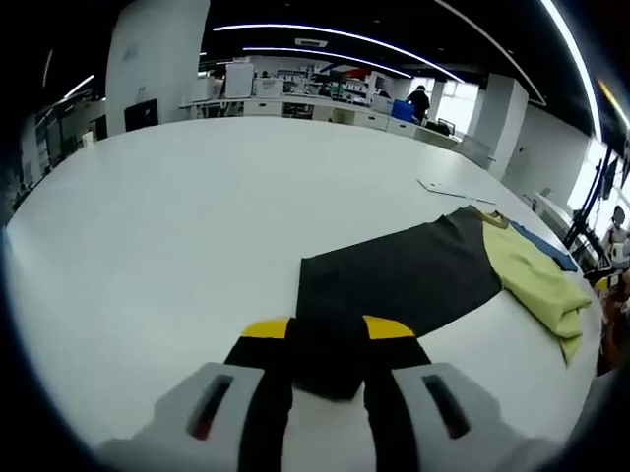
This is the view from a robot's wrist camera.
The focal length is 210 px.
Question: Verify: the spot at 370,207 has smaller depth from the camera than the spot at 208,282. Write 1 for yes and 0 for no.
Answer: 0

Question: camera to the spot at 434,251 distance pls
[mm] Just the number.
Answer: 221

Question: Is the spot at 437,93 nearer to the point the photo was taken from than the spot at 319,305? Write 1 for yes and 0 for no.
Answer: 0

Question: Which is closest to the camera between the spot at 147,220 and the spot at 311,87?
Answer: spot at 147,220

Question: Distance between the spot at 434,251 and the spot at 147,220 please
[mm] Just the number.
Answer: 347

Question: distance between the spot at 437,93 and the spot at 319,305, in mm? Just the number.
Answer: 7013

